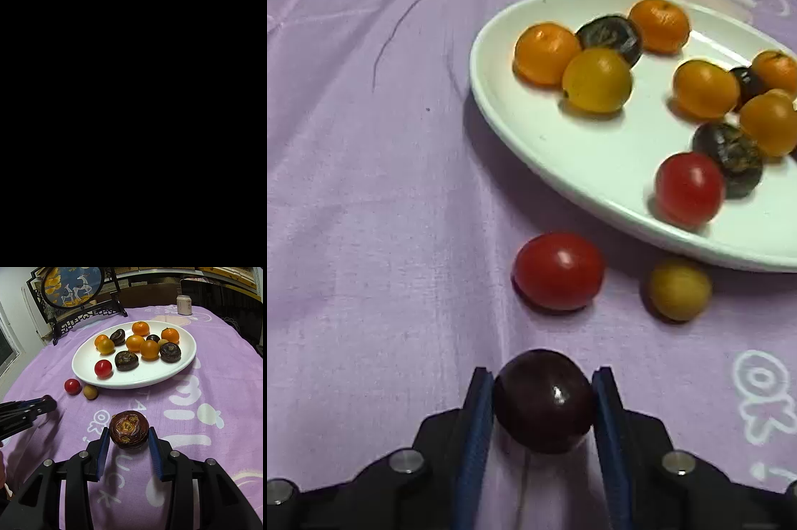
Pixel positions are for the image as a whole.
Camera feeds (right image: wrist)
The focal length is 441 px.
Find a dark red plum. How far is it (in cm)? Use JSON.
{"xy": [545, 407], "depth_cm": 10.7}
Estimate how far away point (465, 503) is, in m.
0.07
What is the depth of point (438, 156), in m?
0.21
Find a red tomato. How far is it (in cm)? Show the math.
Location: (559, 270)
Endpoints: (511, 273), (603, 273)
Span in pixels = 603 - 511 = 92 px
Real span ≈ 3.3 cm
Distance from the camera = focal length × real span / span in pixels = 441 × 3.3 / 92 = 15.8 cm
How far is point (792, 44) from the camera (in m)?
0.35
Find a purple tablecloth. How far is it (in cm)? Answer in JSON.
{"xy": [288, 172], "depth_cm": 19.0}
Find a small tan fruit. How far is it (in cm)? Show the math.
Location: (679, 288)
Endpoints: (659, 318), (694, 266)
Span in pixels = √((694 - 659)² + (318 - 266)²) = 63 px
Real span ≈ 2.4 cm
Distance from the camera = focal length × real span / span in pixels = 441 × 2.4 / 63 = 16.8 cm
